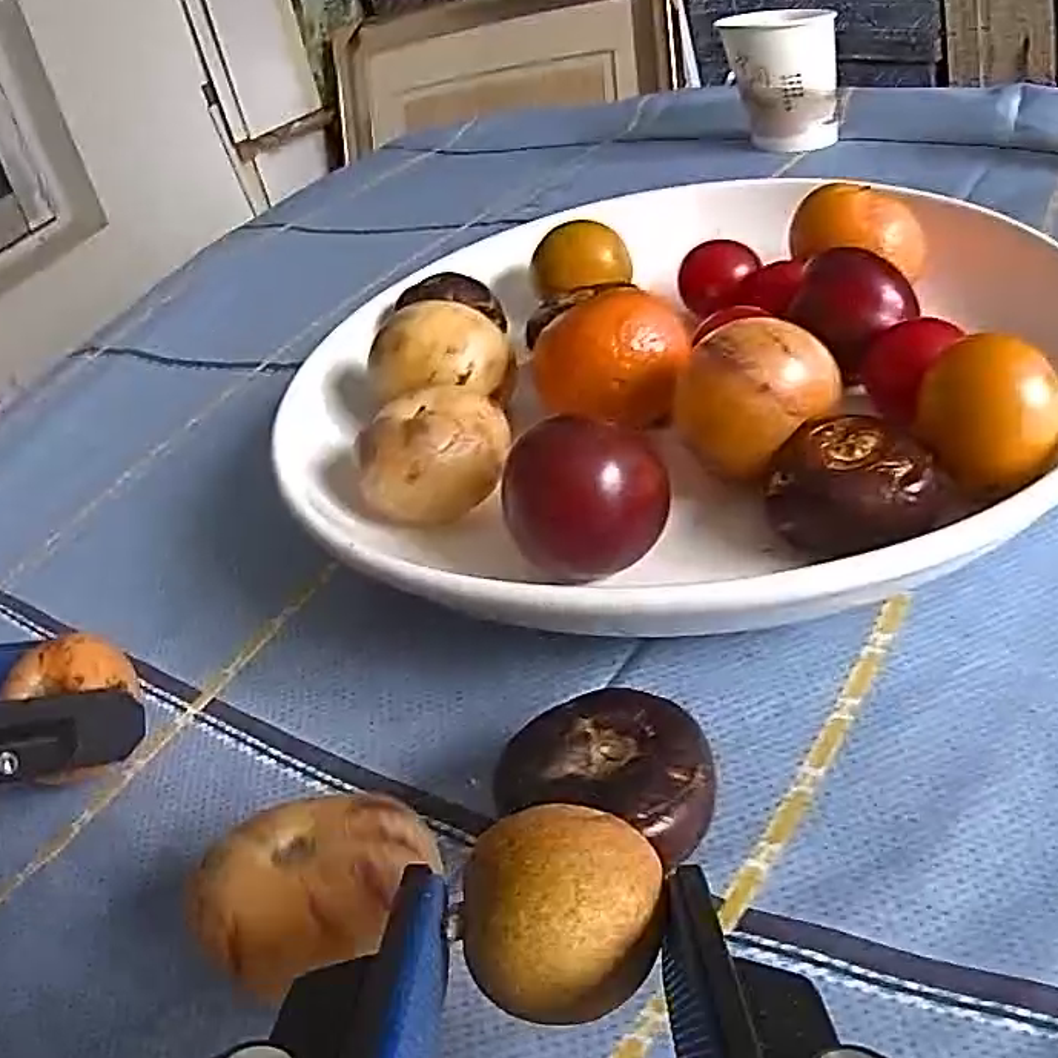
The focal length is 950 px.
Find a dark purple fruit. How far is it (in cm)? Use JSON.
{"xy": [604, 768], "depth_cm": 17.2}
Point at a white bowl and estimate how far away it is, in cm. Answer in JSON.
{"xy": [705, 599], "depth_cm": 17.5}
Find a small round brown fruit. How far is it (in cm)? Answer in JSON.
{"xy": [562, 914], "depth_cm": 11.3}
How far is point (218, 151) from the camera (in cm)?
137.8
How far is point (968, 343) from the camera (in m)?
0.20
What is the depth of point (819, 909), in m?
0.16
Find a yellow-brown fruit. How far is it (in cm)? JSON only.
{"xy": [304, 889], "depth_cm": 15.0}
